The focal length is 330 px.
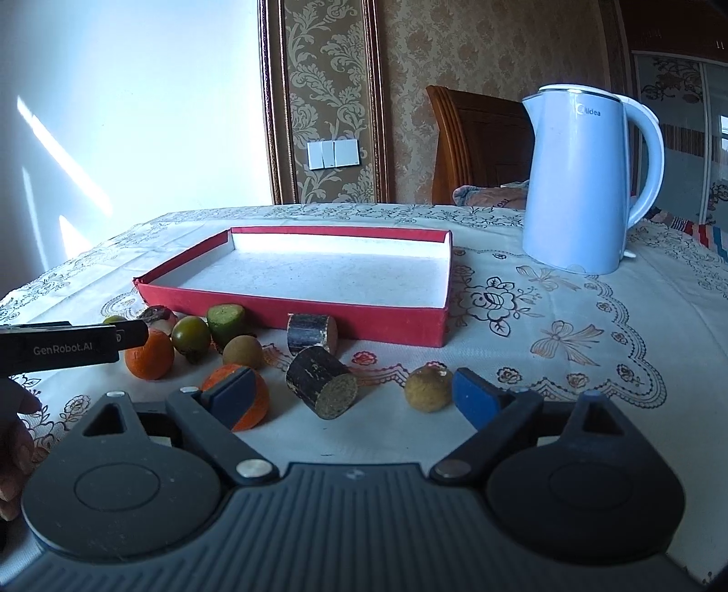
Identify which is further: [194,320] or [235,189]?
[235,189]

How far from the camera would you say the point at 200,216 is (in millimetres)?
769

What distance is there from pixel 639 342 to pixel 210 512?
0.325 meters

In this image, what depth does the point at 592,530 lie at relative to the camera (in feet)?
0.108

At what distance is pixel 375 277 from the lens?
36.5 centimetres

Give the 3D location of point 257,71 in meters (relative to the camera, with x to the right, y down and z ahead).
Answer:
(-0.300, -0.671, 0.868)

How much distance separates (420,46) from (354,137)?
52.2 centimetres

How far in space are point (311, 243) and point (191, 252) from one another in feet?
0.535

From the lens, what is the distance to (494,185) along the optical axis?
4.186ft

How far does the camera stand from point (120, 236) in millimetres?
698

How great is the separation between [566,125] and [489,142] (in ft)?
3.458

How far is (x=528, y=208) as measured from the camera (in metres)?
0.408

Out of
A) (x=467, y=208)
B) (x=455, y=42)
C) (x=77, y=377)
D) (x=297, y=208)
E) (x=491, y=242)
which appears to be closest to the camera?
(x=77, y=377)

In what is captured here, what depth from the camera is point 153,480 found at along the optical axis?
4.6 cm

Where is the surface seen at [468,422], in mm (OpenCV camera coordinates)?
(67, 79, 180)

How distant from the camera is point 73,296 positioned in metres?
0.384

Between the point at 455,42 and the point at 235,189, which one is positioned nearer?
the point at 235,189

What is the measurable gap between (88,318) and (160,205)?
0.746 meters

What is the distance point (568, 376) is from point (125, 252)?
70.4cm

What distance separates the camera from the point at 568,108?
0.298 metres

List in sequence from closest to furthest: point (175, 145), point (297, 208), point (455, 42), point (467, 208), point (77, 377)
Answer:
point (77, 377), point (467, 208), point (297, 208), point (175, 145), point (455, 42)

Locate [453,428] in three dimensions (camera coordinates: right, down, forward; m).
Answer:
(0.058, 0.081, 0.178)
